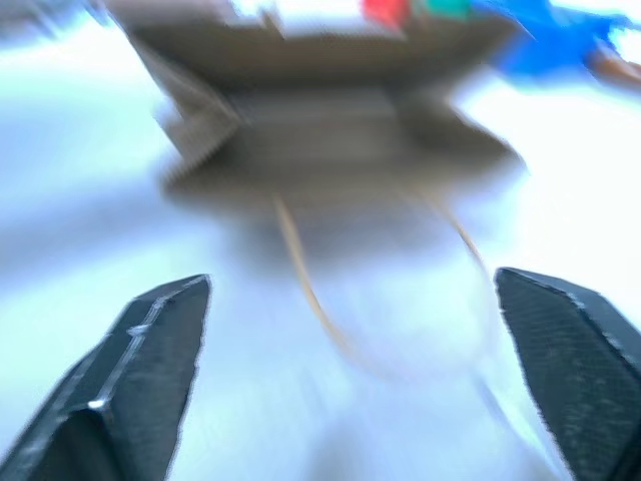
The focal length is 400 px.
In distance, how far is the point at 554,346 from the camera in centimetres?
7.6

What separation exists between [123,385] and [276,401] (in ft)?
0.268

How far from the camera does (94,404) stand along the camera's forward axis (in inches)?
2.24

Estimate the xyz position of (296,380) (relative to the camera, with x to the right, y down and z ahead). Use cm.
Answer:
(-0.7, 5.0, 13.9)

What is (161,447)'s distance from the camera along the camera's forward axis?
7.0cm

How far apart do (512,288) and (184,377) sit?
0.077 meters

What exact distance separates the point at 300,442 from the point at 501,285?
7.8cm

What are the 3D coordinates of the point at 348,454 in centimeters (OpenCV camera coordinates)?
(1.0, 6.7, 12.3)

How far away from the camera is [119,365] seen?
0.061 m

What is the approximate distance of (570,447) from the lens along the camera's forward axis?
0.071 m

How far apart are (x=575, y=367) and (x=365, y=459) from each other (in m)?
0.076

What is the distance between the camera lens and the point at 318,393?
0.137 metres

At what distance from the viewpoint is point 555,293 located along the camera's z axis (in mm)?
76

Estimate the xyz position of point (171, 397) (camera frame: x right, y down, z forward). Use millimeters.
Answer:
(-27, 30, 75)

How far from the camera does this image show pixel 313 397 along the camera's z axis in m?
0.136

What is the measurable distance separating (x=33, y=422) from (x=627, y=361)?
0.088 meters

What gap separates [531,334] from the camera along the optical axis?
85 millimetres
